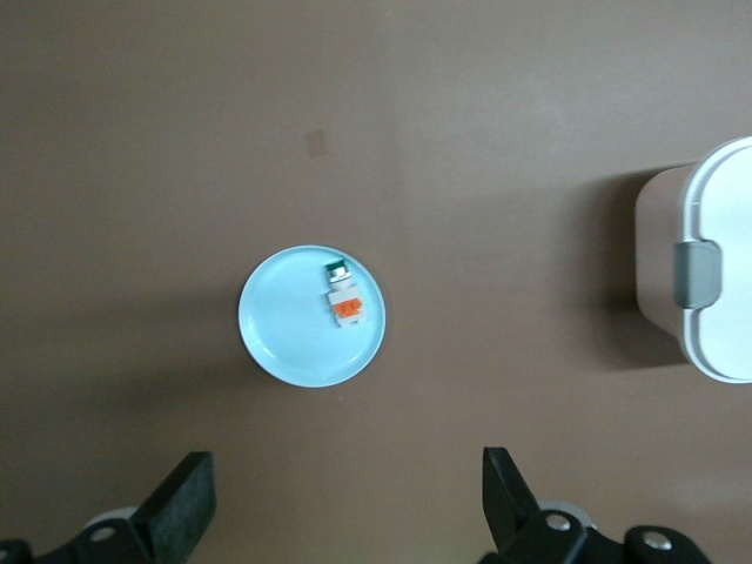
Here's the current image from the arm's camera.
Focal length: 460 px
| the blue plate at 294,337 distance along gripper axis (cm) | 42 |
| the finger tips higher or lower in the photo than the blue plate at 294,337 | lower |
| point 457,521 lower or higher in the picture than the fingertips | lower |
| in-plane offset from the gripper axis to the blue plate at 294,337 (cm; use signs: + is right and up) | -10, -4 |
